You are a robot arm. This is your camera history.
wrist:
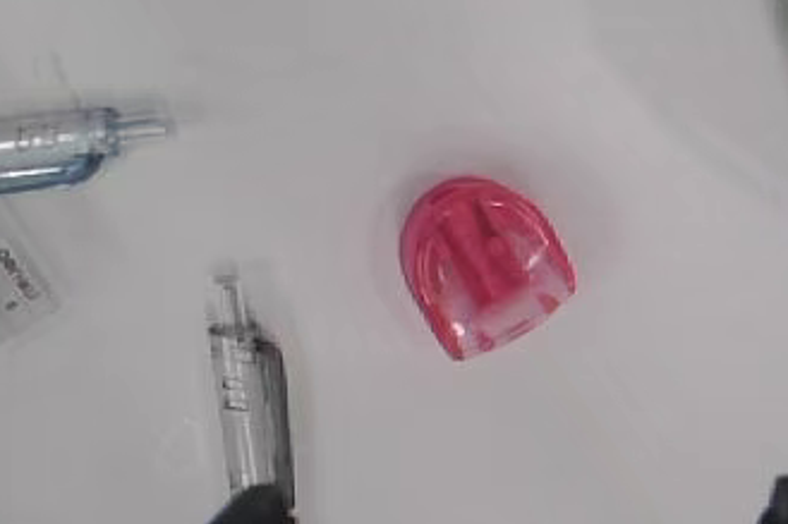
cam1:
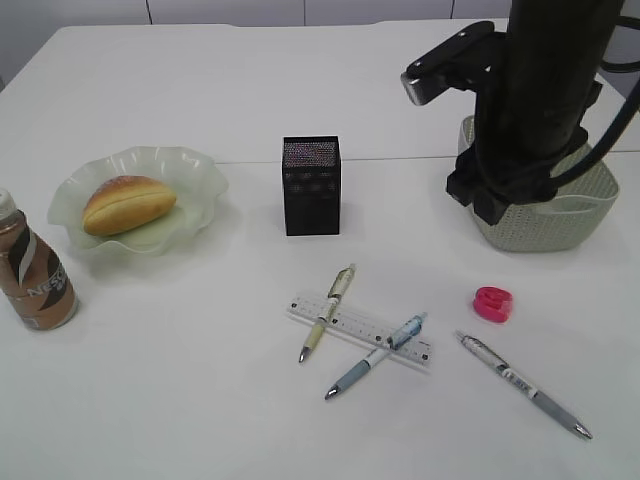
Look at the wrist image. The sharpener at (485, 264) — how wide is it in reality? I'd say 3.7 centimetres.
